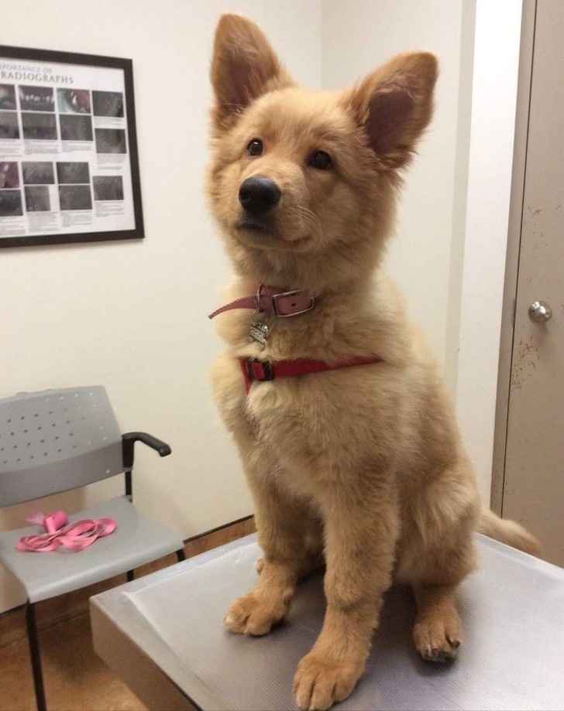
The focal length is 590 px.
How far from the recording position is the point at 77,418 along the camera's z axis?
2367 mm

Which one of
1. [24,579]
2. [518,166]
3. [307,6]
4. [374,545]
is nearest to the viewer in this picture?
[374,545]

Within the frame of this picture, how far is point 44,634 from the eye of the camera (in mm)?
2467

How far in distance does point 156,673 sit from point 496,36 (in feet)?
7.69

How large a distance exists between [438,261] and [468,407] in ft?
2.11

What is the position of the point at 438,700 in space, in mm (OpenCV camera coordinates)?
(273, 604, 1029)

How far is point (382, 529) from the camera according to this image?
1063 millimetres

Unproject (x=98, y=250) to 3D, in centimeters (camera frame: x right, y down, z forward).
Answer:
(-76, -44, 243)

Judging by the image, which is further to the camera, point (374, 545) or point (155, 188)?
point (155, 188)

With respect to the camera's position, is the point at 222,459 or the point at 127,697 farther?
the point at 222,459

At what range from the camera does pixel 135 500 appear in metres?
2.68

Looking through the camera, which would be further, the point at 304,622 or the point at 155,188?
the point at 155,188

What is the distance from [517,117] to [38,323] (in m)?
2.05

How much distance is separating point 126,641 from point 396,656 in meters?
0.54

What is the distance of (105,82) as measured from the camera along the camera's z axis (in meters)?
2.33

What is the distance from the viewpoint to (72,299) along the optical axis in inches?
94.3

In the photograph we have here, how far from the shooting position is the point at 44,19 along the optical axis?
2.16 metres

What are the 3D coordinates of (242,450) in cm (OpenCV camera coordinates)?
(-8, 20, 123)

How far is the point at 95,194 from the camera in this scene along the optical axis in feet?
7.85

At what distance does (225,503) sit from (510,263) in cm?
175

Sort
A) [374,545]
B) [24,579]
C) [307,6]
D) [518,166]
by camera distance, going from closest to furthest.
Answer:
[374,545]
[24,579]
[518,166]
[307,6]

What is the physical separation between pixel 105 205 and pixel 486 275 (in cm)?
159

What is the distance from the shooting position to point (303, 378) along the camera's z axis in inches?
41.8
